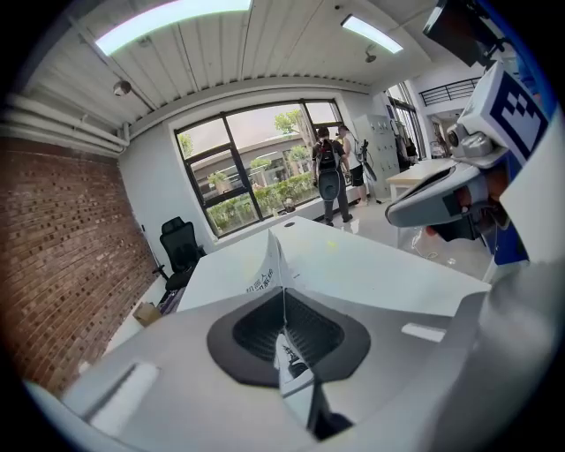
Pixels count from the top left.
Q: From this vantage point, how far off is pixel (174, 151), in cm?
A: About 164.2 centimetres
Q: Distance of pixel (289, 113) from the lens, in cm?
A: About 228.6 centimetres
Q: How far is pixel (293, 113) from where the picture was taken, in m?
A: About 2.308 metres
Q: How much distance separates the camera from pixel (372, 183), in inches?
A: About 103.5 inches
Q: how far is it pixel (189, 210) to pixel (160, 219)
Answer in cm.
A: About 55.8 centimetres
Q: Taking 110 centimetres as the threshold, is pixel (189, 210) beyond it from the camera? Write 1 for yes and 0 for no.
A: 1
